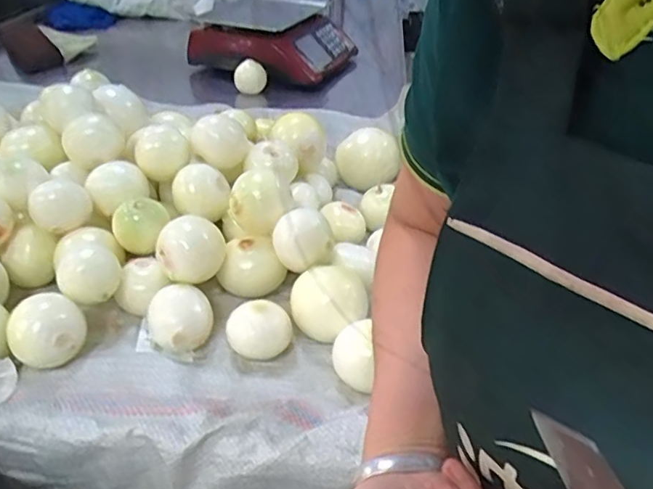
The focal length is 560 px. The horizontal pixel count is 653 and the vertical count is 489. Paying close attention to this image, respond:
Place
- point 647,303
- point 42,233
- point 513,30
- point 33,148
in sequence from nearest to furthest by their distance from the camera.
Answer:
point 647,303 → point 513,30 → point 42,233 → point 33,148

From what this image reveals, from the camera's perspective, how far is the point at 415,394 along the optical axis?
0.360m

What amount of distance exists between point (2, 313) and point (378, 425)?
423mm

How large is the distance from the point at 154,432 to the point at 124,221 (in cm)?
27.6

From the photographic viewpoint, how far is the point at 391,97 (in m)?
2.717

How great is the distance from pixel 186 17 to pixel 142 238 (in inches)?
63.52

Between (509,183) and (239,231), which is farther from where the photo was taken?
(239,231)

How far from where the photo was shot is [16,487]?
52.8 centimetres

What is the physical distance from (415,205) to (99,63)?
1262 millimetres

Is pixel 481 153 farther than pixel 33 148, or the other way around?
pixel 33 148

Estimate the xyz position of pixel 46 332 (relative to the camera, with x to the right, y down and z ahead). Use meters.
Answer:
(-0.277, 0.087, 0.554)

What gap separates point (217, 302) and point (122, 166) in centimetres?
21.1

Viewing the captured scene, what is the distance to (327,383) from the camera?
0.573m

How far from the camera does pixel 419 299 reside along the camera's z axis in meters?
0.404

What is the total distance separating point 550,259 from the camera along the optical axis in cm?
22.5

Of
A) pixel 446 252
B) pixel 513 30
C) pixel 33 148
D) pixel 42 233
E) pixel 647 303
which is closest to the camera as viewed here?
pixel 647 303

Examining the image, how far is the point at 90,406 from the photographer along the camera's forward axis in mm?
518

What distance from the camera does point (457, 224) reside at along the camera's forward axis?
0.833 ft

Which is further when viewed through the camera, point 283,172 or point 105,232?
point 283,172

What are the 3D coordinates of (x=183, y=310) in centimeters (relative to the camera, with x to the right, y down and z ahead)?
(-15.0, 6.9, 58.8)

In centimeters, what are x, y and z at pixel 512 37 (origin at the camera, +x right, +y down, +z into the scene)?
(7.5, -8.4, 22.6)

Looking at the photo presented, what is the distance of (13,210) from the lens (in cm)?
67.1

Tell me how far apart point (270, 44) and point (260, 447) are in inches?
40.35
